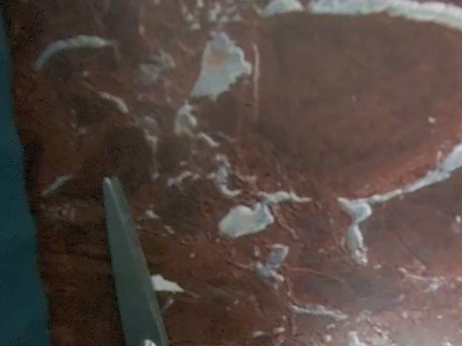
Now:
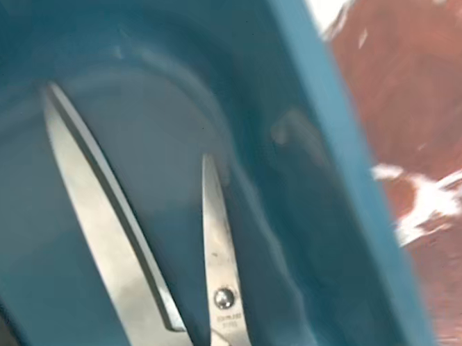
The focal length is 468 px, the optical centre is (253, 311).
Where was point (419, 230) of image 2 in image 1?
out of view
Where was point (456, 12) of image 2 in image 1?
out of view
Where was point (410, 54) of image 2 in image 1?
out of view
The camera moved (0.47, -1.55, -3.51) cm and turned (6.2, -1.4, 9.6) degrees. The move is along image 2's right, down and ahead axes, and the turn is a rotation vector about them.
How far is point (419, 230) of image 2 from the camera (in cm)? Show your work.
Match in image 1: out of view, so can't triangulate
Depth by eye: about 14.6 cm
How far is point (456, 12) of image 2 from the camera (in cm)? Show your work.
Match in image 1: out of view, so can't triangulate
Depth by eye: about 13.4 cm
